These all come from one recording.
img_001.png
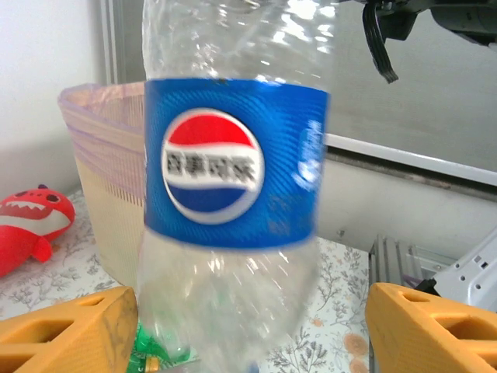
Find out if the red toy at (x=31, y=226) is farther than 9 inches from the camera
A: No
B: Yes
B
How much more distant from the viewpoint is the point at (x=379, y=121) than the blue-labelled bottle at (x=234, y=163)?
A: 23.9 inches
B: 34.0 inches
A
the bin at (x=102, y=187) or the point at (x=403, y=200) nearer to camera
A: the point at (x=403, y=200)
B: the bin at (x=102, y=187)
B
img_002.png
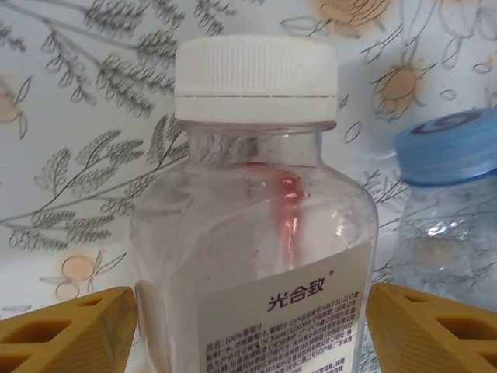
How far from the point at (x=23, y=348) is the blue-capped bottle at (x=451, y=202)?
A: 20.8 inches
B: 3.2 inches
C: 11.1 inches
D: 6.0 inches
D
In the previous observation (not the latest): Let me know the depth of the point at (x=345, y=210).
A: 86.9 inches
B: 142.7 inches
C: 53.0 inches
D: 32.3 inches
D
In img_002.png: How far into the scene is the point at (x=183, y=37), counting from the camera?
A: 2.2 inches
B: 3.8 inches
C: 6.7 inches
B
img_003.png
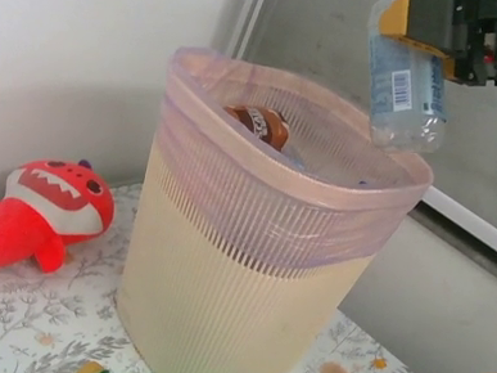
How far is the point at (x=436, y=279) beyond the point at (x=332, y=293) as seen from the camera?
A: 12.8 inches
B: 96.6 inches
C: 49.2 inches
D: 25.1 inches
A
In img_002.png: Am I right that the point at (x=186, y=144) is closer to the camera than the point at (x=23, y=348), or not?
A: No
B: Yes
A
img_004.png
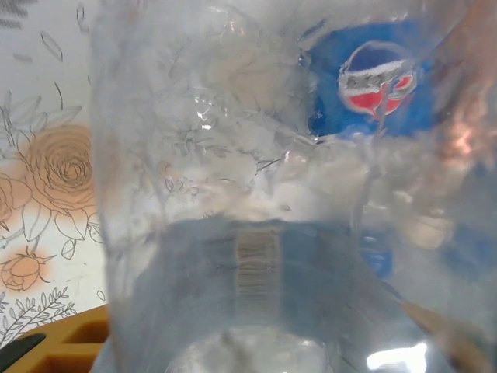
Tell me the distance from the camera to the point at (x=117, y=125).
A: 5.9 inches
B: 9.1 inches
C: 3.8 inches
A
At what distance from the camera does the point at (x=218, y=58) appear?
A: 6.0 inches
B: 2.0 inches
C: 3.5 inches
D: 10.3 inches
A
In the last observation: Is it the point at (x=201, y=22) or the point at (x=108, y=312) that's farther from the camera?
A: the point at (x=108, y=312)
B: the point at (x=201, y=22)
B
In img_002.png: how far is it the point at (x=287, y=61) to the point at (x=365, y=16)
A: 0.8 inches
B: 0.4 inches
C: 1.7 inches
C
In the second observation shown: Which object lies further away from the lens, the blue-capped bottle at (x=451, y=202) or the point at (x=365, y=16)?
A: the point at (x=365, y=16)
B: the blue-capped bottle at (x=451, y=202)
B
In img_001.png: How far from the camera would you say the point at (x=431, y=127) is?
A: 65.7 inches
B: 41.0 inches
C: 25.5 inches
C
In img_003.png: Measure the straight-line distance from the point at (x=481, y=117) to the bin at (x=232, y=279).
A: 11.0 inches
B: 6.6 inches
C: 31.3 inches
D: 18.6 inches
D
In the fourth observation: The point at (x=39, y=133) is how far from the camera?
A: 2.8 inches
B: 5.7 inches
B
